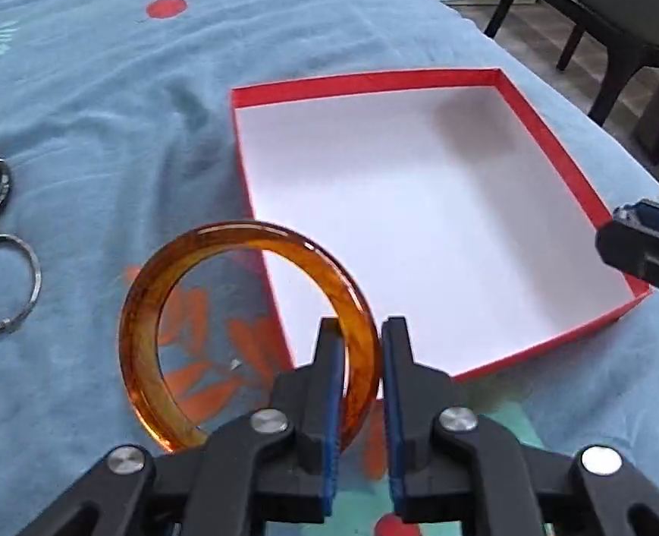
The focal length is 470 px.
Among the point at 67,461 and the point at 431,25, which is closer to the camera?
the point at 67,461

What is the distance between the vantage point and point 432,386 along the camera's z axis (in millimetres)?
91

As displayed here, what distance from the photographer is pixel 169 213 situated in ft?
0.882

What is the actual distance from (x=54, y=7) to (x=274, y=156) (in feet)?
1.221

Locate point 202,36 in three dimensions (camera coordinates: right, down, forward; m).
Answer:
(-0.118, -0.203, 0.371)

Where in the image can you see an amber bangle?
(159,297)

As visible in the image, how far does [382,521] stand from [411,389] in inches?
5.40

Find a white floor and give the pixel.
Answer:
[432, 192]

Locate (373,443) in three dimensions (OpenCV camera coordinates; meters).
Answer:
(0.020, 0.085, 0.213)

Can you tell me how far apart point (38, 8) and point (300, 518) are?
57.7 centimetres

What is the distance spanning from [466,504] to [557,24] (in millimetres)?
2011

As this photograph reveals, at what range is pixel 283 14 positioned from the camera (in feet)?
1.320

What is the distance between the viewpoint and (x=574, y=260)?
27.3 cm

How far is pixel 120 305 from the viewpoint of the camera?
0.750ft

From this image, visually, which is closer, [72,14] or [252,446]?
[252,446]

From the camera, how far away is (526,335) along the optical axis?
249mm

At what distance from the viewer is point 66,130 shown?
0.976 ft

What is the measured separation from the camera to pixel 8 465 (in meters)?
0.178

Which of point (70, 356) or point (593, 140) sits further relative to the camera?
point (593, 140)
